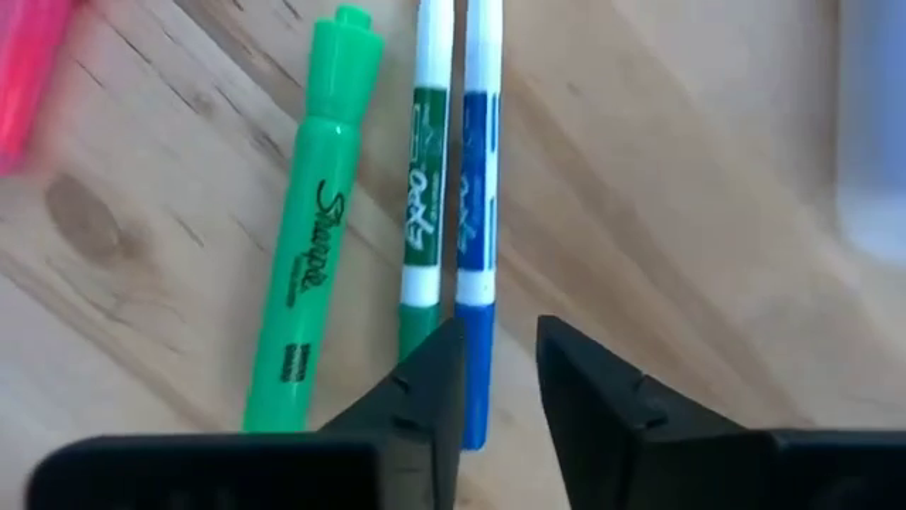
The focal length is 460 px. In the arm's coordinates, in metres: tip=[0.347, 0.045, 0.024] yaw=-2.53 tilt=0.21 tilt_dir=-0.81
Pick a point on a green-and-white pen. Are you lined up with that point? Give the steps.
Green-and-white pen: pixel (425, 170)
Where the gripper would land: (501, 306)
Error right in the picture ≈ -0.021 m
Error up in the picture ≈ 0.038 m
Picture right, in the arm's axes = (cos(yaw), sin(yaw)) = (cos(-2.53), sin(-2.53)) = (-0.819, -0.574)
Picture up, in the arm's axes = (-sin(yaw), cos(yaw)) = (0.574, -0.819)
Move = error right * picture right + error up * picture up = -0.021 * (-0.819, -0.574) + 0.038 * (0.574, -0.819) = (0.039, -0.019) m
Goal = tip + move = (0.347, 0.045) + (0.039, -0.019) = (0.386, 0.026) m
Distance to move = sqrt(0.039^2 + (-0.019)^2) = 0.043 m
Lined up (within 0.02 m)? 0.043 >= 0.02, so no
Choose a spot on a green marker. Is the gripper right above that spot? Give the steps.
Green marker: pixel (305, 254)
Where the gripper would land: (501, 306)
Error right in the picture ≈ -0.052 m
Error up in the picture ≈ 0.016 m
Picture right, in the arm's axes = (cos(yaw), sin(yaw)) = (cos(-2.53), sin(-2.53)) = (-0.819, -0.574)
Picture up, in the arm's axes = (-sin(yaw), cos(yaw)) = (0.574, -0.819)
Move = error right * picture right + error up * picture up = -0.052 * (-0.819, -0.574) + 0.016 * (0.574, -0.819) = (0.052, 0.017) m
Goal = tip + move = (0.347, 0.045) + (0.052, 0.017) = (0.399, 0.062) m
Distance to move = sqrt(0.052^2 + 0.017^2) = 0.055 m
Lined up (within 0.02 m)? 0.055 >= 0.02, so no
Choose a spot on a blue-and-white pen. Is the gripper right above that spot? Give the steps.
Blue-and-white pen: pixel (477, 213)
Where the gripper would land: (501, 306)
Error right in the picture ≈ -0.007 m
Error up in the picture ≈ 0.027 m
Picture right, in the arm's axes = (cos(yaw), sin(yaw)) = (cos(-2.53), sin(-2.53)) = (-0.819, -0.574)
Picture up, in the arm's axes = (-sin(yaw), cos(yaw)) = (0.574, -0.819)
Move = error right * picture right + error up * picture up = -0.007 * (-0.819, -0.574) + 0.027 * (0.574, -0.819) = (0.021, -0.018) m
Goal = tip + move = (0.347, 0.045) + (0.021, -0.018) = (0.368, 0.027) m
Distance to move = sqrt(0.021^2 + (-0.018)^2) = 0.028 m
Lined up (within 0.02 m)? 0.028 >= 0.02, so no
